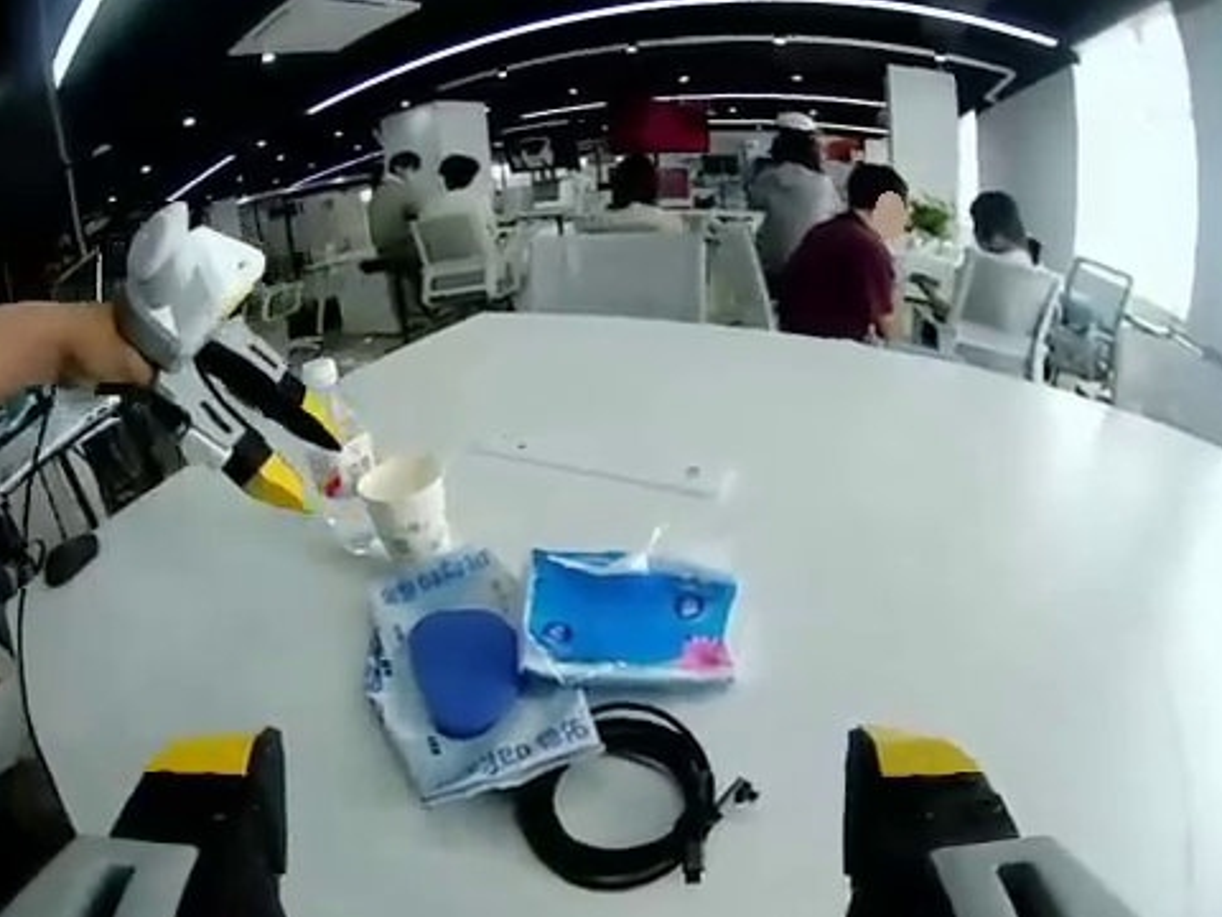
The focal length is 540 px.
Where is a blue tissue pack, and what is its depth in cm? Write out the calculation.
Pixel: (612, 620)
Endpoints: (626, 682), (631, 553)
Size in the image = √((631 − 626)² + (682 − 553)²) = 129 px
Physical size ≈ 8.2 cm
Distance = focal length × physical size / size in the image = 540 × 8.2 / 129 = 34.3 cm
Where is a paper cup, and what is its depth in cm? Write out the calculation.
Pixel: (400, 492)
Endpoints: (370, 512), (443, 503)
Size in the image = √((443 − 370)² + (512 − 503)²) = 74 px
Physical size ≈ 6.0 cm
Distance = focal length × physical size / size in the image = 540 × 6.0 / 74 = 43.8 cm
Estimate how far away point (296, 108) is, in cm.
420.8
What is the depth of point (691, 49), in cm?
388.6
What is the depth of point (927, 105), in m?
3.104
